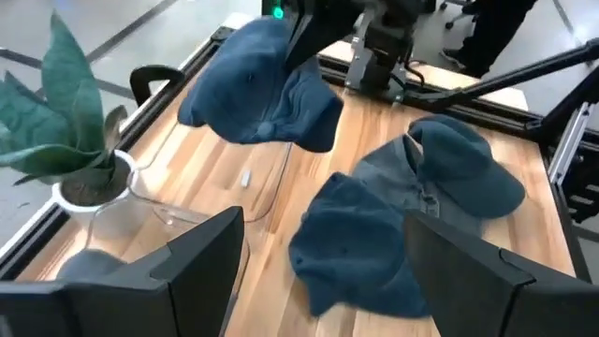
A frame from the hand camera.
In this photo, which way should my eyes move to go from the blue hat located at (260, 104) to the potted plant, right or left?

left

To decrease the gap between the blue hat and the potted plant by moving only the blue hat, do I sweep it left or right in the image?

left

